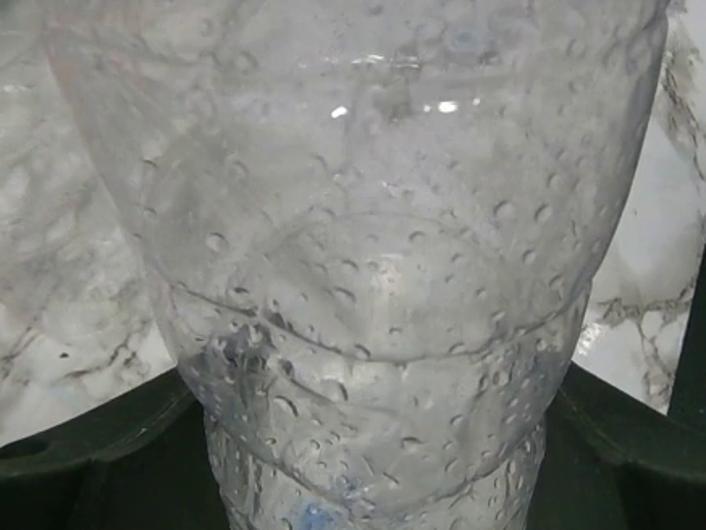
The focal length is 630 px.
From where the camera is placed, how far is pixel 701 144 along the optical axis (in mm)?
374

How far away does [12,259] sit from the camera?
0.23 meters

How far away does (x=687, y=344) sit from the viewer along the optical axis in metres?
0.30

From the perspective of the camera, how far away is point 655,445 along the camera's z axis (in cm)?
7.3

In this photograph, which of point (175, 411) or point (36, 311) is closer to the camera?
point (175, 411)

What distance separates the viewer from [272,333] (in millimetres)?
55

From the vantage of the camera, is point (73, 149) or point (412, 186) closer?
point (412, 186)

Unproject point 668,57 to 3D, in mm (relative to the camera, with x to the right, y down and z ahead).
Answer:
(218, -144, 414)

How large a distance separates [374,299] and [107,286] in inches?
10.77

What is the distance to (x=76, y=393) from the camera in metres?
0.28

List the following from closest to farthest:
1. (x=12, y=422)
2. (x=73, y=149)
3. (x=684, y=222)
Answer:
(x=73, y=149) < (x=12, y=422) < (x=684, y=222)

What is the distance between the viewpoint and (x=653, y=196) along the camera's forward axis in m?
0.35

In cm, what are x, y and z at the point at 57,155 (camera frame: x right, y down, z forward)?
(-9.1, -3.4, 20.3)

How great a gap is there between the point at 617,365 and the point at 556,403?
0.23m

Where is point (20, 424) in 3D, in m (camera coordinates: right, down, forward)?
(-0.134, 0.064, 0.270)

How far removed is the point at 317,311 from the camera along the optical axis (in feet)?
0.17

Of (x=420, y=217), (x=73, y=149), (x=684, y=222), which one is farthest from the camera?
(x=684, y=222)

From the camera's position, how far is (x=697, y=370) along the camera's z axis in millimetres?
298

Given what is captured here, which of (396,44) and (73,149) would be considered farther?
(73,149)

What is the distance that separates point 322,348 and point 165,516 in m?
0.05

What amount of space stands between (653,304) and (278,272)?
307 mm

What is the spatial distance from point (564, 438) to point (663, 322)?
0.845ft
